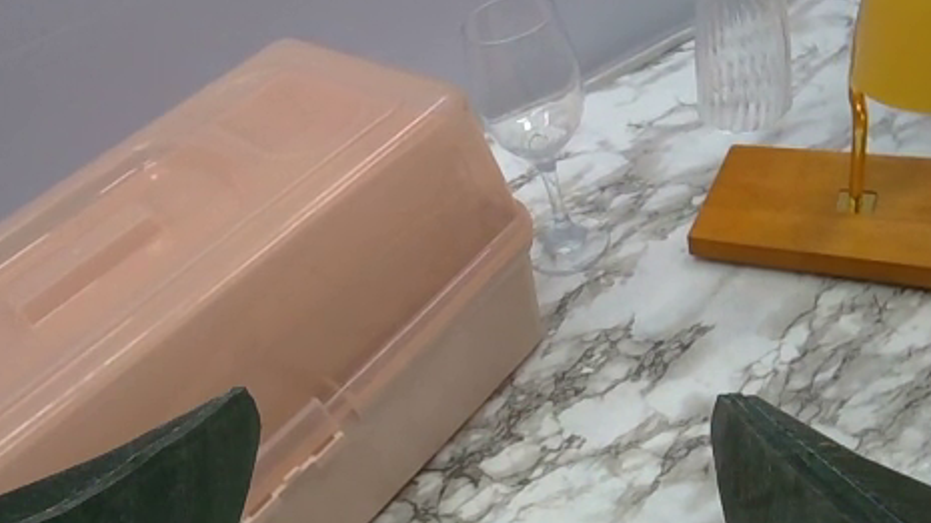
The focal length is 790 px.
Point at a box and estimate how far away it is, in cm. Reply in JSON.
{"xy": [309, 239], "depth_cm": 38.8}
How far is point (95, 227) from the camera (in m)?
0.42
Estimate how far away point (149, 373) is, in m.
0.35
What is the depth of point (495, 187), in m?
0.46
